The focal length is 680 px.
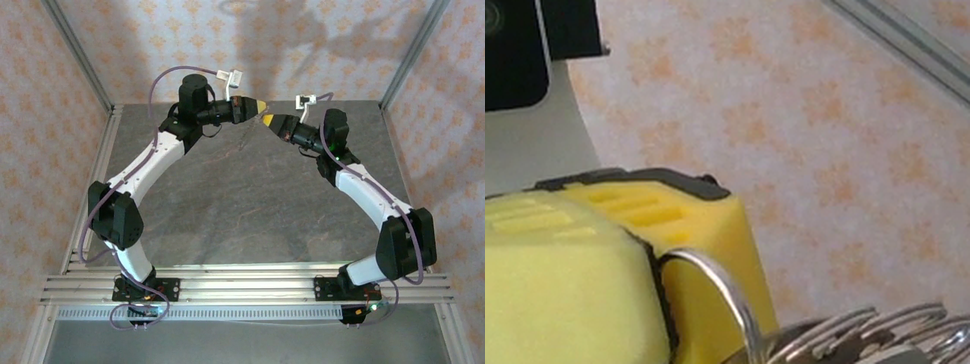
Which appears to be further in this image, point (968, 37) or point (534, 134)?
point (968, 37)

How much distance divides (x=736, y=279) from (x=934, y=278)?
73.9 cm

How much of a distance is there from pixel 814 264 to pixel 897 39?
0.276 metres

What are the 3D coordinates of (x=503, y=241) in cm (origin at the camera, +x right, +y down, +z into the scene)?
(-2.9, 0.8, 9.5)

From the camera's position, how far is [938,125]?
799 mm

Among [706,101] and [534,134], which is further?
[706,101]

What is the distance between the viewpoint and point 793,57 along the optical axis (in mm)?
780

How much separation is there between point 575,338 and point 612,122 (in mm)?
673

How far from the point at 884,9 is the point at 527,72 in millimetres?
671

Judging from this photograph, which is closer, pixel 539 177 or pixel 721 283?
pixel 721 283

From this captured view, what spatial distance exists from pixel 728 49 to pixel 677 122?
98 millimetres

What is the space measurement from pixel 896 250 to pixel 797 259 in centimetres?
12.1

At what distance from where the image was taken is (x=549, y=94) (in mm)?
166

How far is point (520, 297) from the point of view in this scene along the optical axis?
0.300ft

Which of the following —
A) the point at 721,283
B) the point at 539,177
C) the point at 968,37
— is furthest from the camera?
the point at 968,37

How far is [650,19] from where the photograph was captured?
762mm

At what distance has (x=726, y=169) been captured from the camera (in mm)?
762

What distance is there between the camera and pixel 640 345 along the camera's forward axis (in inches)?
3.34

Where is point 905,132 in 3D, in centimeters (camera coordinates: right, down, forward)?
(21.1, -5.9, 79.3)

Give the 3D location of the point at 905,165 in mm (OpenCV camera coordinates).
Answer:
(211, -20, 791)

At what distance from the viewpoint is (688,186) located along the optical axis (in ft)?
0.424

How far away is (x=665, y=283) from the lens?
0.088 m

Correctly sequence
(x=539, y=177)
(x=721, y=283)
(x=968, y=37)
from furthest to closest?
(x=968, y=37)
(x=539, y=177)
(x=721, y=283)
